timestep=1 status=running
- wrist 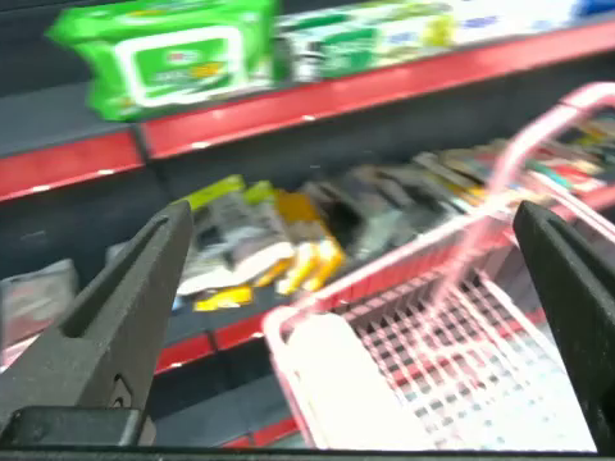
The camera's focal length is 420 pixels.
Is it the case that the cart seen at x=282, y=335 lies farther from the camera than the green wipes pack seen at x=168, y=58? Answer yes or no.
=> yes
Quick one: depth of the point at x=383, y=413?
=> About 0.396m from the camera.
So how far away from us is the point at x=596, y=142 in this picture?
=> It's 1.123m away.
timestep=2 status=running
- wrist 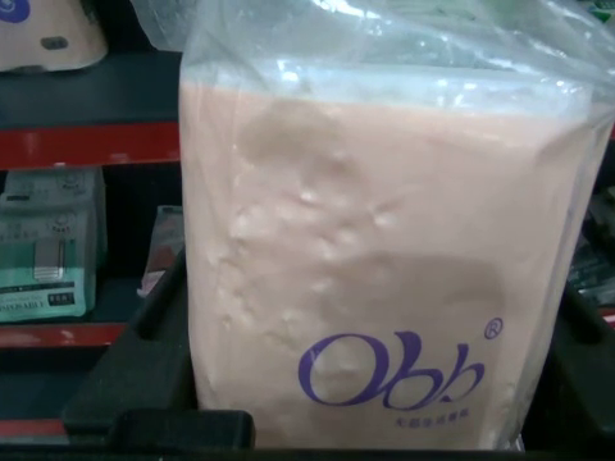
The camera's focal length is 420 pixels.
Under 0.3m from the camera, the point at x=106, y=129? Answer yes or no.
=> no
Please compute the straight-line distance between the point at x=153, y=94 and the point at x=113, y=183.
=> Roughly 0.484m.
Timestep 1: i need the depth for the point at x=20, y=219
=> It's 0.788m away.
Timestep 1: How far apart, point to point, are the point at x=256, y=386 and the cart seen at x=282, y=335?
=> I'd say 0.643m.
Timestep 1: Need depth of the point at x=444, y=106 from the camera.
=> About 1.024m from the camera.
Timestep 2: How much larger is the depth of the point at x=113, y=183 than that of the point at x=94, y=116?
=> 0.441m.
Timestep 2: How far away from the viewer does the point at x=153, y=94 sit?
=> About 0.453m.
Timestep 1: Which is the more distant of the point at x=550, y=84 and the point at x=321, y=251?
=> The point at x=550, y=84 is more distant.
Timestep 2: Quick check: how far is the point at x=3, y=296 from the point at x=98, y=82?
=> It comes to 0.491m.
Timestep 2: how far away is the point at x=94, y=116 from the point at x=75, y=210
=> approx 0.416m
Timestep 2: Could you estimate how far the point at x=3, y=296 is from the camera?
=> 0.746m, roughly.
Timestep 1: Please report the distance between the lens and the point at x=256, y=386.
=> The camera is 1.097m from the point at x=256, y=386.
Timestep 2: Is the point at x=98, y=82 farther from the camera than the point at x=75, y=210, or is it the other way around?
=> That's the point at x=75, y=210.
